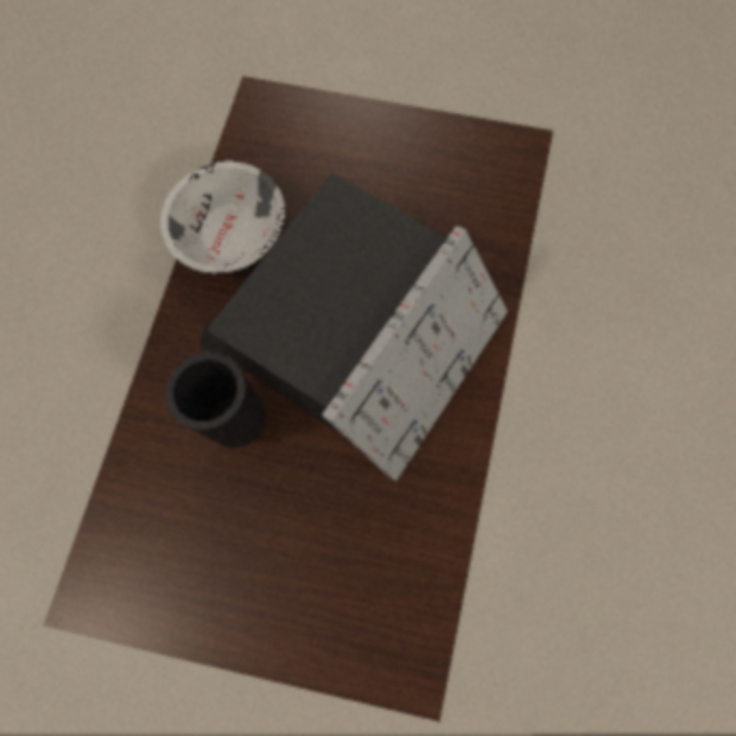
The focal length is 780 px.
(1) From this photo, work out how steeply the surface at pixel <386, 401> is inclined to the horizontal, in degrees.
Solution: 67°.
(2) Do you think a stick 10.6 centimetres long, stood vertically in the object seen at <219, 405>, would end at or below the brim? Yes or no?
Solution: No.
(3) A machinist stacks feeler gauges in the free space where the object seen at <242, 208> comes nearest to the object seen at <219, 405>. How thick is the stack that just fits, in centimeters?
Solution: 7.6 centimetres.
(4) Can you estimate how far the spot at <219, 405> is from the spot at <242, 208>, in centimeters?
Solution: 15.0 centimetres.
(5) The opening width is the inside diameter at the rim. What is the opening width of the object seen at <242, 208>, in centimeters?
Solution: 7.9 centimetres.
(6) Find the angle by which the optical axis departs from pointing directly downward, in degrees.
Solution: 18°.
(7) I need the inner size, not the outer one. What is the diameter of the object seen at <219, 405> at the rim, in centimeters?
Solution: 3.8 centimetres.
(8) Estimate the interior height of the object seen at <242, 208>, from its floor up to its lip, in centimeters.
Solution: 2.3 centimetres.
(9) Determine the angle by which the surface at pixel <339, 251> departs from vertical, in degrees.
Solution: 90°.
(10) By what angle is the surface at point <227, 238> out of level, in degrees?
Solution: 0°.
